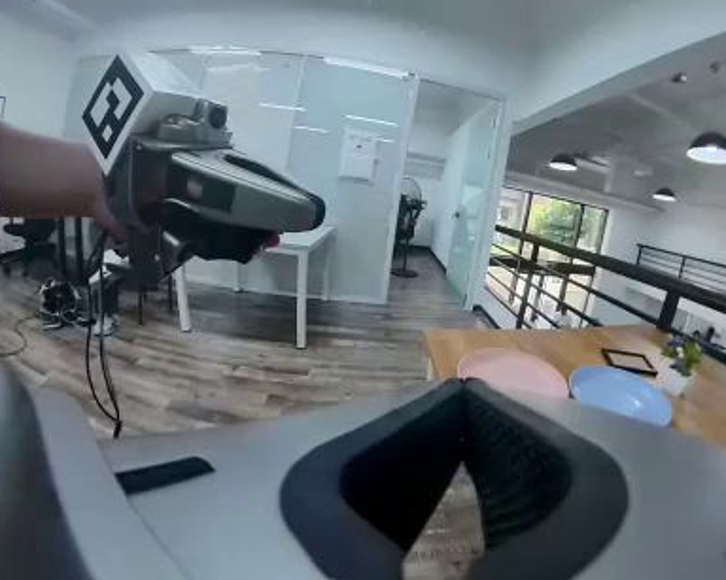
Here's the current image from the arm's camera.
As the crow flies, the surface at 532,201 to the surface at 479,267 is 3.10 metres.
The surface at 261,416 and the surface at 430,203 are 4.19 metres apart.
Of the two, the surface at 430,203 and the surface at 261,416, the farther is the surface at 430,203.
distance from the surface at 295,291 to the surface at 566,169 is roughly 4.26 metres
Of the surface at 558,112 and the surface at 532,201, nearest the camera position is the surface at 558,112.
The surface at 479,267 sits 2.86 metres from the camera.
